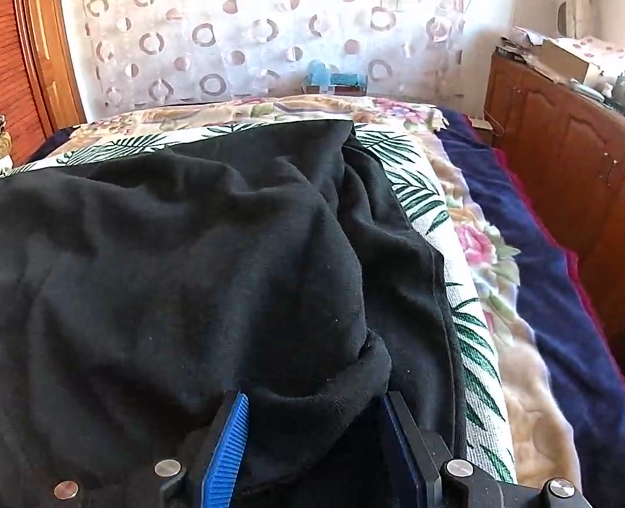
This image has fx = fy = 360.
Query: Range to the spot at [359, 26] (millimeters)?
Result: 1552 millimeters from the camera.
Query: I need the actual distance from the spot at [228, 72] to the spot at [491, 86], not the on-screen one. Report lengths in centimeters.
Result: Straight line: 139.9 centimeters.
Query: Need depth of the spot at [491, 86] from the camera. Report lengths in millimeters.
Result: 1605 millimeters from the camera.
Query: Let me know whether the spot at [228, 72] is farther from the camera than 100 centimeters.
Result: Yes
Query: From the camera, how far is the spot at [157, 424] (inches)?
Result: About 4.7 inches from the camera.
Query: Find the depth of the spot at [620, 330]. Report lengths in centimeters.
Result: Around 76.7 centimeters.
